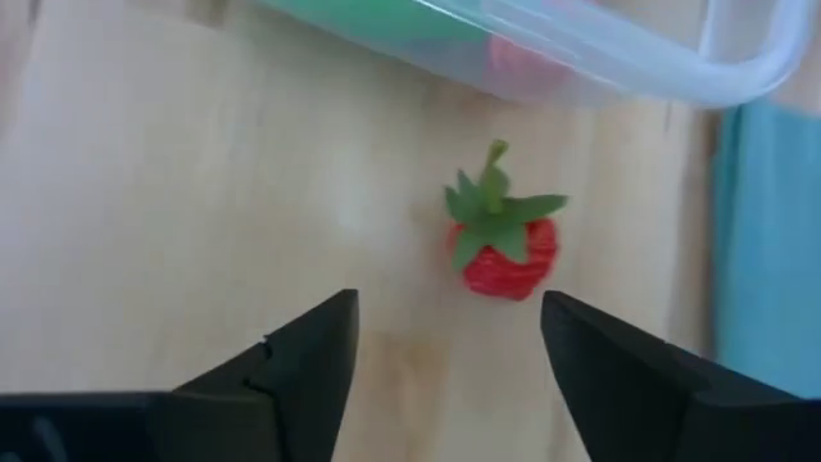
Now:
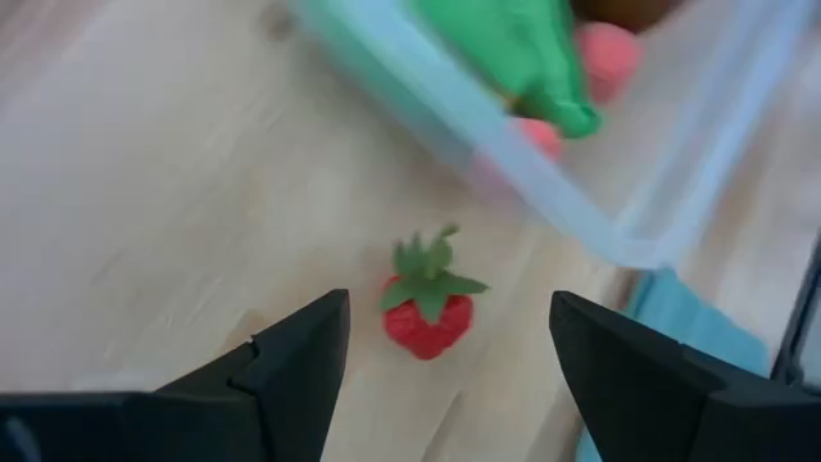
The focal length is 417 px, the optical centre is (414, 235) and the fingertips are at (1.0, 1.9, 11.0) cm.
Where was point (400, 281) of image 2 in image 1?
[466, 228]
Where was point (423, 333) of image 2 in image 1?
[511, 273]
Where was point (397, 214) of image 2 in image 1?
[428, 156]
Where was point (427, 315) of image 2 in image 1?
[511, 253]
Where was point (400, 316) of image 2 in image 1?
[481, 265]
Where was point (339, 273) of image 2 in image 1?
[395, 244]
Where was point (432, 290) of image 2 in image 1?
[506, 225]
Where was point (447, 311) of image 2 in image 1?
[530, 241]
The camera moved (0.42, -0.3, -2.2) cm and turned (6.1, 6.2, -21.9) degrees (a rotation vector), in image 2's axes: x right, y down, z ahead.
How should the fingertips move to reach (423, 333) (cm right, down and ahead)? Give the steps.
Same point in image 1: (511, 273)
Lens distortion: small
Corrected for the turn = (511, 273) rotated by (-6.1, -6.2, 21.9) degrees = (437, 342)
Disparity in x = 437 - 423 = 14 px
Pixels from centre = 437 - 414 = 23 px
Depth = (focal length * move right - pixels from centre * move ahead) / disparity = (417 * 0.42 - 23 * (-2.2)) / 14 = (175.14 - (-50.6)) / 14 = 225.74 / 14 = 16.1 cm
Right of the camera = (x - centre x) * depth / focal length = (423 - 414) * 16.1 / 417 = 0.3 cm
Down from the camera = (y - centre y) * depth / focal length = (333 - 235) * 16.1 / 417 = 3.8 cm
Offset = (right, down, depth) - fingertips = (0.3, 3.8, 16.1) - (1.0, 1.9, 11.0) = (-0.7, 1.9, 5.1) cm
Is that point where the fingertips would close? no
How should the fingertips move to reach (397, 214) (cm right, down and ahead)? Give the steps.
Same point in image 1: (428, 156)
Lens distortion: small
Corrected for the turn = (428, 156) rotated by (-6.1, -6.2, 21.9) degrees = (404, 203)
Disparity in y = 203 - 214 = -11 px
Pixels from centre = 203 - 235 = -32 px
Depth = (focal length * move down - pixels from centre * move ahead) / disparity = (417 * (-0.3) - (-32) * (-2.2)) / (-11) = (-125.1 - 70.4) / (-11) = -195.5 / (-11) = 17.8 cm
Right of the camera = (x - centre x) * depth / focal length = (397 - 414) * 17.8 / 417 = -0.7 cm
Down from the camera = (y - centre y) * depth / focal length = (214 - 235) * 17.8 / 417 = -0.9 cm
Offset = (right, down, depth) - fingertips = (-0.7, -0.9, 17.8) - (1.0, 1.9, 11.0) = (-1.7, -2.8, 6.8) cm
Is that point where the fingertips would close? no
